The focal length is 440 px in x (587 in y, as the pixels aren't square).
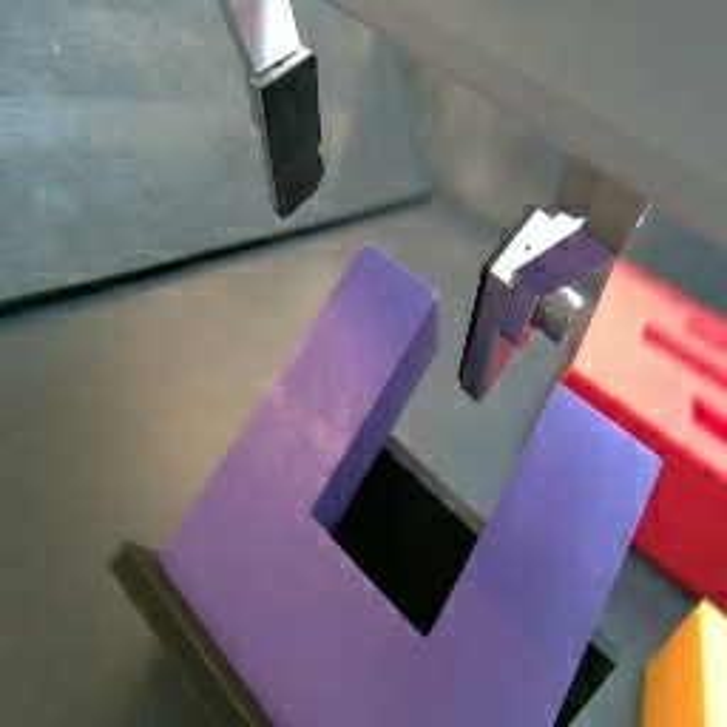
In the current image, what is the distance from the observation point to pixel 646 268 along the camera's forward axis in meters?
0.464

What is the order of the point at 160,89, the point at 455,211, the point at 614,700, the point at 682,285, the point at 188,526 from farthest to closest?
the point at 455,211
the point at 682,285
the point at 160,89
the point at 614,700
the point at 188,526

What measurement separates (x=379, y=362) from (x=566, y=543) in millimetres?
62

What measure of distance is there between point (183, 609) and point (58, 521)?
0.076 metres

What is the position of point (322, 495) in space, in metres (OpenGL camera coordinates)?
(-0.009, -0.028, -0.126)

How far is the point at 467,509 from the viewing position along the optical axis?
0.489ft

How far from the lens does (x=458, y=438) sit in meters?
0.260

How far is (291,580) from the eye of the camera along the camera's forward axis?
11.8cm

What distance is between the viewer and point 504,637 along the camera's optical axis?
0.348 feet

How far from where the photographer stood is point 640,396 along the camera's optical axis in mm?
237

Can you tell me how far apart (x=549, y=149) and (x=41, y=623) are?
1.730 ft

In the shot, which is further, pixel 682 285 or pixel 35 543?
pixel 682 285

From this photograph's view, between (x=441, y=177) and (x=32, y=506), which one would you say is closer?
(x=32, y=506)

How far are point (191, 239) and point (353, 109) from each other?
246 mm

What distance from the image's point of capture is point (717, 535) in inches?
8.43

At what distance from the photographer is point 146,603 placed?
112mm

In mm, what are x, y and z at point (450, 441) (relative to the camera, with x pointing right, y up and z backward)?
(54, -34, -255)

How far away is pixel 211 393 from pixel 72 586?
0.092m

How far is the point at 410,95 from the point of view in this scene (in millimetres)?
561

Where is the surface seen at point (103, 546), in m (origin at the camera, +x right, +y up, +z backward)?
(-0.090, -0.049, -0.157)

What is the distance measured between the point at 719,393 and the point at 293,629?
29.3cm

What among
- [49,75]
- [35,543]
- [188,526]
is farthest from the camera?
[49,75]

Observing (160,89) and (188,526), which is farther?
(160,89)
